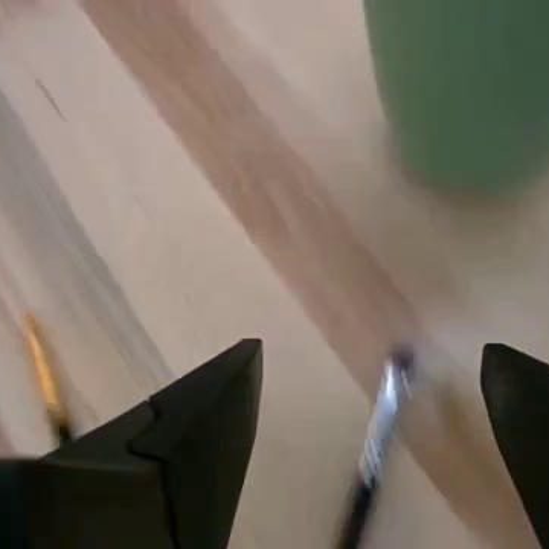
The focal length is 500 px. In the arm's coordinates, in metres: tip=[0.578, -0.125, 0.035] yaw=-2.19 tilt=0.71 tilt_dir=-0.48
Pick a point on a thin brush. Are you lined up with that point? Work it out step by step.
Thin brush: pixel (377, 435)
Going straight down, the gripper lands at: (381, 385)
Offset right in the image ≈ -0.001 m
Offset up in the image ≈ -0.014 m
Image right, in the arm's axes = (cos(yaw), sin(yaw)) = (cos(-2.19), sin(-2.19)) = (-0.580, -0.814)
Image up, in the arm's axes = (-sin(yaw), cos(yaw)) = (0.814, -0.580)
Move = offset right × image right + offset up × image up = -0.001 × (-0.580, -0.814) + (-0.014) × (0.814, -0.580) = (-0.011, 0.009) m
Target = tip + move = (0.578, -0.125) + (-0.011, 0.009) = (0.567, -0.116) m
Length of the move = √((-0.011)² + 0.009²) = 0.014 m
Lined up (within 0.02 m)? 0.014 < 0.02, so yes
